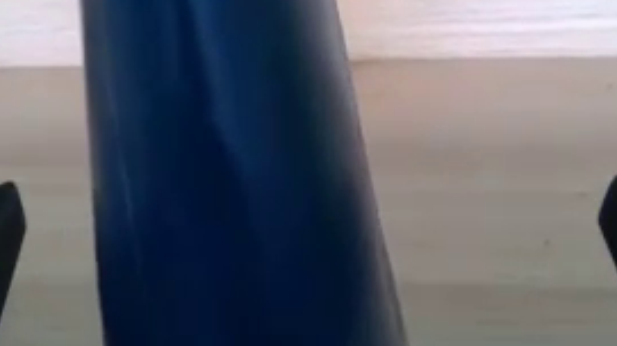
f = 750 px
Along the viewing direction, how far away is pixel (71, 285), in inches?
I'd say 11.3 in.
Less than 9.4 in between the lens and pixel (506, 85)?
no
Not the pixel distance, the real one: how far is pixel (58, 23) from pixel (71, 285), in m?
Just about 0.237 m.
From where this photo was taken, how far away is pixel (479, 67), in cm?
I'd estimate 43.4 cm.
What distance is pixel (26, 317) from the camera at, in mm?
Close to 271 mm.
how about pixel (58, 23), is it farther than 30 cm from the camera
yes
